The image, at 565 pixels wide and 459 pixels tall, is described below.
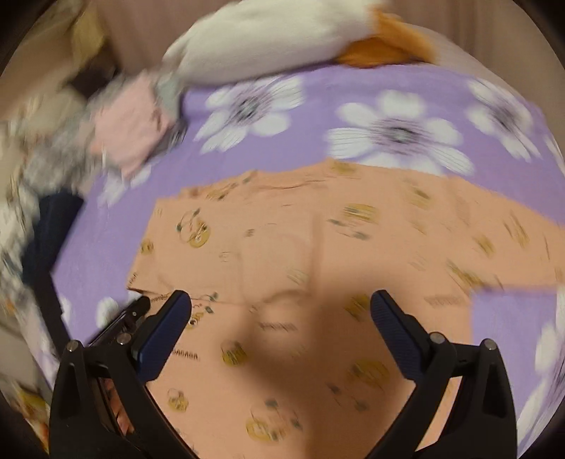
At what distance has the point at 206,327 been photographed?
7.56 inches

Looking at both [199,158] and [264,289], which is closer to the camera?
[264,289]

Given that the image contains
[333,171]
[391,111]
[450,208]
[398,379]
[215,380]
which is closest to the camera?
[398,379]

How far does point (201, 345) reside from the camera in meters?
0.182

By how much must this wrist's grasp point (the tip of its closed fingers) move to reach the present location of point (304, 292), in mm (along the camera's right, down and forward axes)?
(18, 19, 61)

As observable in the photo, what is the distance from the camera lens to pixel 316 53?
306 millimetres

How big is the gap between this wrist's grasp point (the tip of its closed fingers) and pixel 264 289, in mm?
78

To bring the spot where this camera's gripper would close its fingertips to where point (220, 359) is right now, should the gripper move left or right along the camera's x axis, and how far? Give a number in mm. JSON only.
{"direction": "left", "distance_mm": 59}

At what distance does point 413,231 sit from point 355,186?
85 mm

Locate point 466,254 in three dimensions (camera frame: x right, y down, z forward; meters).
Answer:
(0.185, 0.023, 0.159)

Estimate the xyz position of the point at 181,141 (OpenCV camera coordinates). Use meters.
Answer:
(-0.231, -0.204, 0.425)

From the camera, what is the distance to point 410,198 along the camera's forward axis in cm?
21.1

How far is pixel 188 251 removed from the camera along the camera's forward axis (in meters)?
0.247

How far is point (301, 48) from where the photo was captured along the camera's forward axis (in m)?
0.292

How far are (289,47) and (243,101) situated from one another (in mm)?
154

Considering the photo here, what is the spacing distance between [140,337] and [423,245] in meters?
0.229

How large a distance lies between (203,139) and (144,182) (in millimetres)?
156

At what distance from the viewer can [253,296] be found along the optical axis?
7.87 inches

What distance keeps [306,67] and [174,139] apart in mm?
322

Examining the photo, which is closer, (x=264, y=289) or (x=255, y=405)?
(x=255, y=405)

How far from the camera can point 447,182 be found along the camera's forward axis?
207 mm

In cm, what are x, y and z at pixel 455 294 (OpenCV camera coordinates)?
(15.7, 5.8, 14.5)

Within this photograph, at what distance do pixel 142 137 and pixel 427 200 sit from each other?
540 millimetres

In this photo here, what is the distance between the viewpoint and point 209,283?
218 mm

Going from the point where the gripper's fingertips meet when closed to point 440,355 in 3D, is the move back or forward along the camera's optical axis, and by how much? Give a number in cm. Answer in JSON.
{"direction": "back", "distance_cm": 7.6}

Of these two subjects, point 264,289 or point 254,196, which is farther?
point 254,196

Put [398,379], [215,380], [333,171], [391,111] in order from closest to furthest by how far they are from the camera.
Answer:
[398,379] < [215,380] < [333,171] < [391,111]
